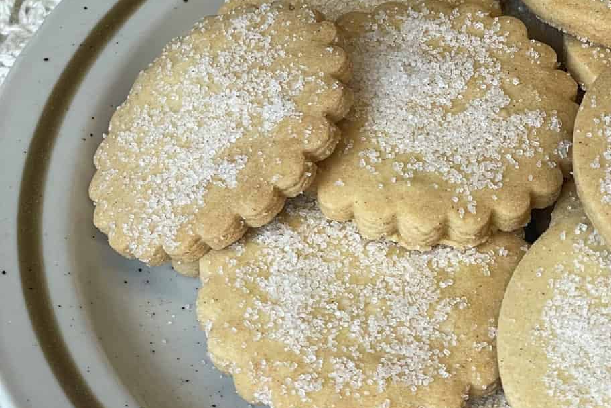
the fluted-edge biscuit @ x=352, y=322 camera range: 34.1 centimetres
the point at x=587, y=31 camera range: 36.2 centimetres
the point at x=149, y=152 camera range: 35.6 centimetres
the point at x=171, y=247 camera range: 34.6 centimetres
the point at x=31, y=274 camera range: 35.0 centimetres
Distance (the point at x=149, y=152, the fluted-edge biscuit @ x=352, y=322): 5.3 centimetres
